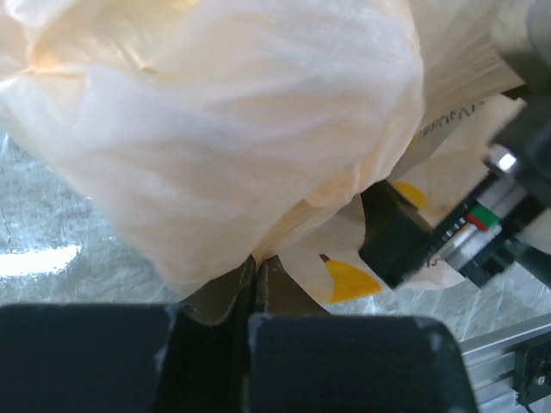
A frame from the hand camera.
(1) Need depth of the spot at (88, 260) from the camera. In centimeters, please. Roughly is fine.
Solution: 19 cm
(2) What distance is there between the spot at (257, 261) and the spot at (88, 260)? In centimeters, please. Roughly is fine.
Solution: 12 cm
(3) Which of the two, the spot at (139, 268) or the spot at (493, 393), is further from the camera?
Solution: the spot at (493, 393)
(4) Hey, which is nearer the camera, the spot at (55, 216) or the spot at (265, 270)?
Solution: the spot at (265, 270)
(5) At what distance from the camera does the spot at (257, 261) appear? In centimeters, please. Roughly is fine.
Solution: 12 cm
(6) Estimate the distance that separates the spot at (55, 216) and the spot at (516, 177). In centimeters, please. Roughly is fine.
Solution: 20 cm
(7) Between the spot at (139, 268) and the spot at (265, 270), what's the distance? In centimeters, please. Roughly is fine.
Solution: 12 cm
